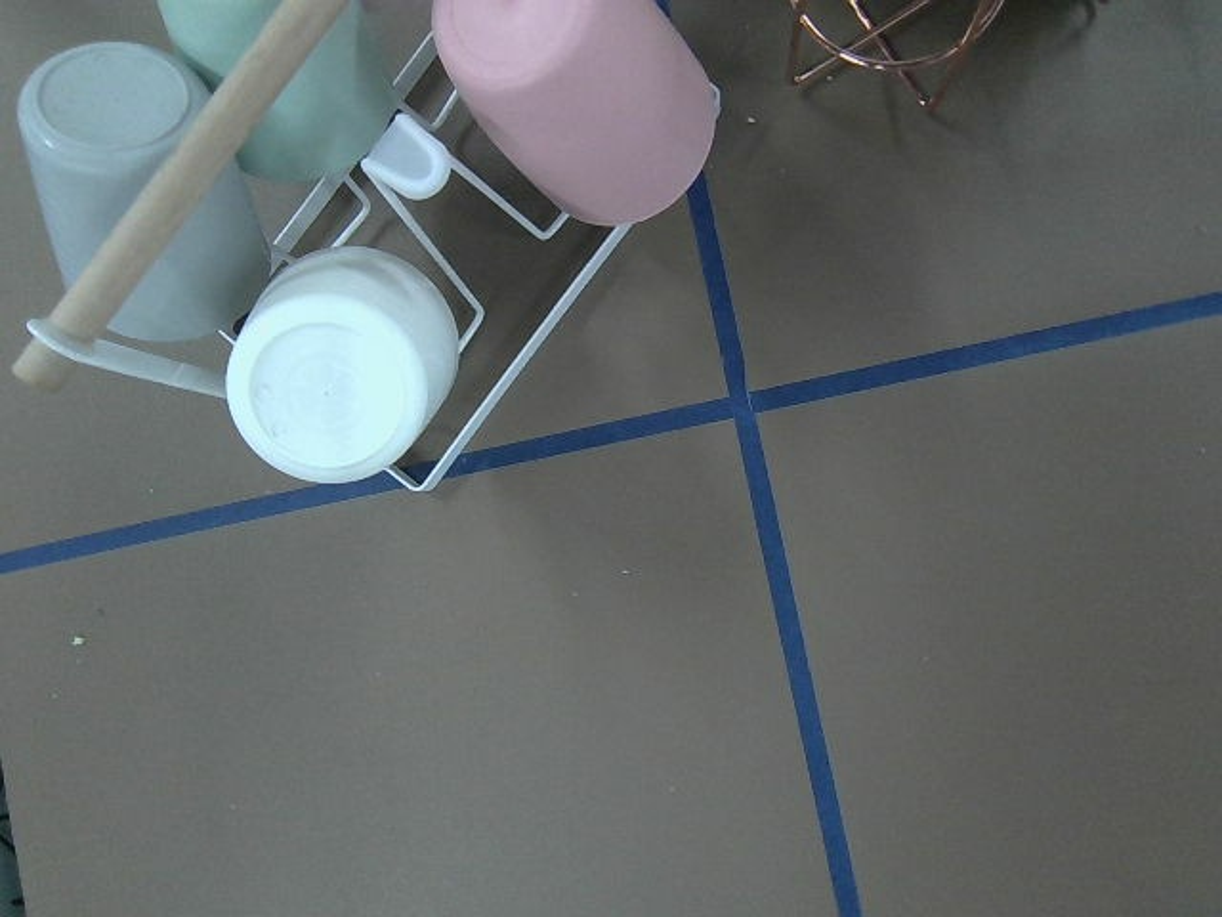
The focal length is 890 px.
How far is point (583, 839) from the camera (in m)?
0.401
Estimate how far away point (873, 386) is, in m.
0.391
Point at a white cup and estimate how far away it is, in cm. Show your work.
Location: (340, 371)
Opposite edges: (254, 307), (427, 423)
Size in the image = √((427 − 254)² + (423 − 307)²) = 208 px
Physical size ≈ 5.9 cm
Depth = focal length × physical size ÷ size in the image = 890 × 5.9 ÷ 208 = 25.2 cm
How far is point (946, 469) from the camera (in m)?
0.386
